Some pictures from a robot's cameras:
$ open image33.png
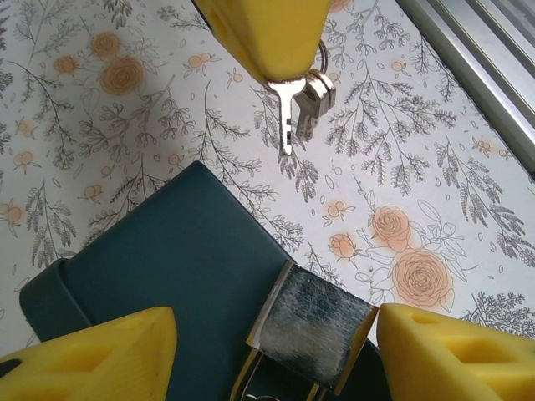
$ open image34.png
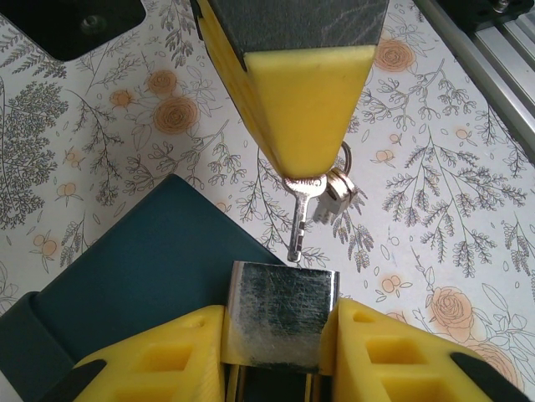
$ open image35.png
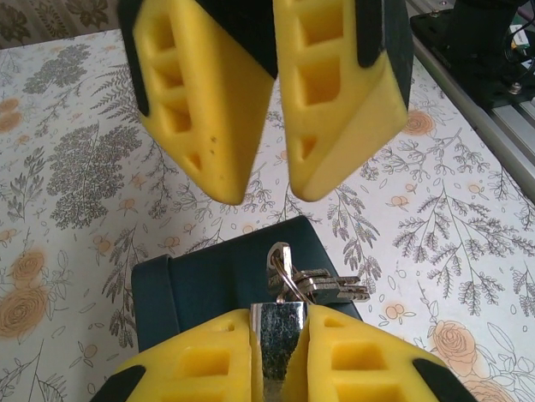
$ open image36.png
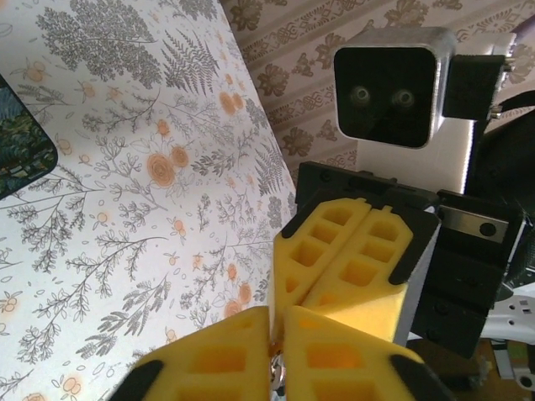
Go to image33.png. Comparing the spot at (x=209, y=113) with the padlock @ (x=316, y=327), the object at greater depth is the spot at (x=209, y=113).
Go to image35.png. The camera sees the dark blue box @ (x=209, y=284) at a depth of 125 millimetres.
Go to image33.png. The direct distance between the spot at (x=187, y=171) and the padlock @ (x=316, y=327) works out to 72 millimetres.
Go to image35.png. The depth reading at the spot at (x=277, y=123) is 370 millimetres.
